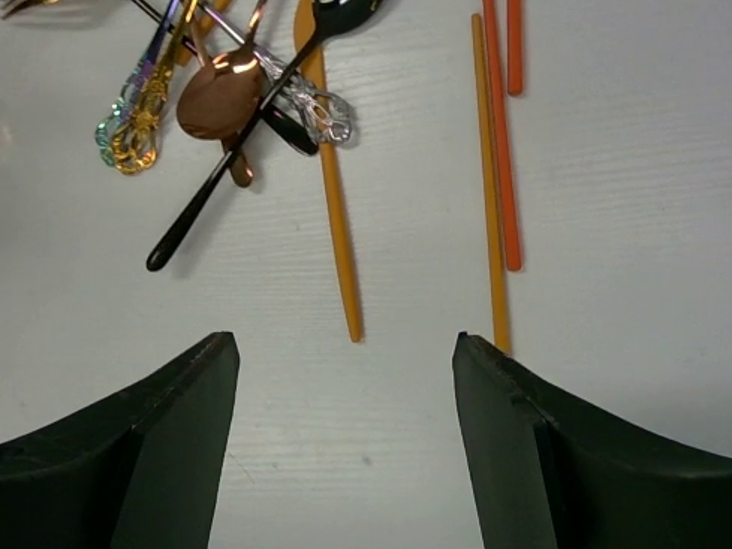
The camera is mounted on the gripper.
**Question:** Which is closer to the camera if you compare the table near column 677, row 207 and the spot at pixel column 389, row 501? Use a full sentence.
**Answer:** Of the spot at pixel column 389, row 501 and the table near column 677, row 207, the one nearer the lens is the table near column 677, row 207.

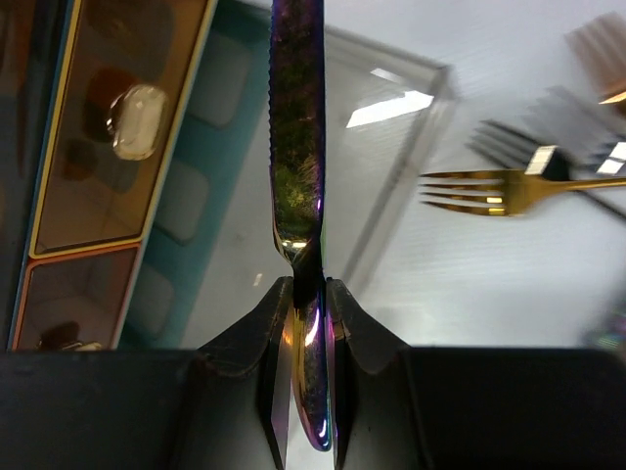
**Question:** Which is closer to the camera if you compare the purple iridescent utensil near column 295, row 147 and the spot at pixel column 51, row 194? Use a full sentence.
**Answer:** Of the spot at pixel column 51, row 194 and the purple iridescent utensil near column 295, row 147, the one nearer the lens is the purple iridescent utensil near column 295, row 147.

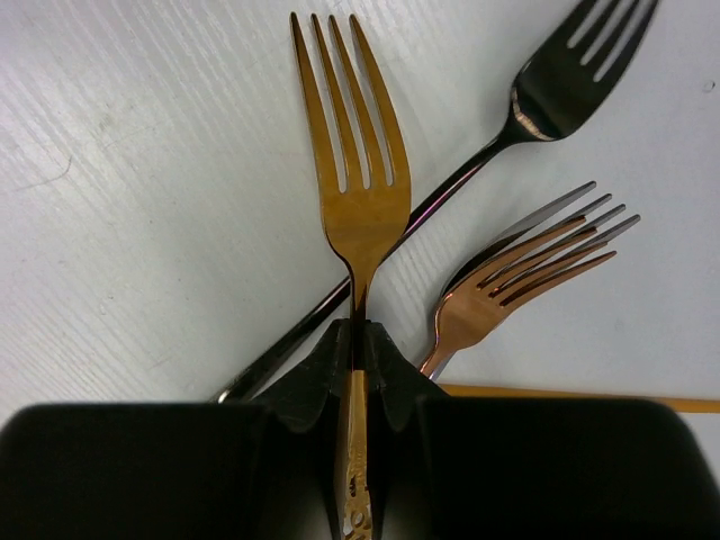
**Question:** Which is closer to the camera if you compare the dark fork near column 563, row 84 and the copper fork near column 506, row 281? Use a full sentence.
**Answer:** Of the copper fork near column 506, row 281 and the dark fork near column 563, row 84, the one nearer the lens is the dark fork.

